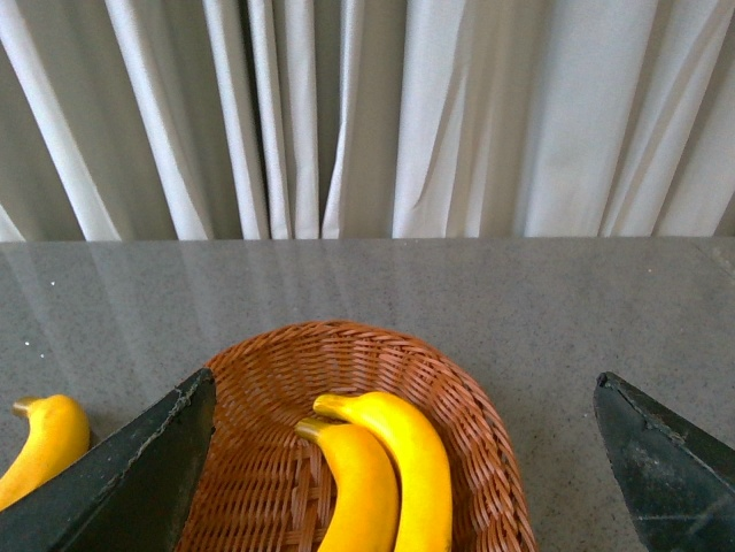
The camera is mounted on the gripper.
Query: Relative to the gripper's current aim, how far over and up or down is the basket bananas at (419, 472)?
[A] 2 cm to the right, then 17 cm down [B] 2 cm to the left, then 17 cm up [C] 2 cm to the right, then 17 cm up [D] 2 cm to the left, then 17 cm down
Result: A
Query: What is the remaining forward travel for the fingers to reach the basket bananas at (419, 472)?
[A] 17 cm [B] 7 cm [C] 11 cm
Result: C
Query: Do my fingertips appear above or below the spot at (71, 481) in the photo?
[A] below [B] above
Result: B
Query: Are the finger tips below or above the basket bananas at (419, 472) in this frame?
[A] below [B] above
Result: B
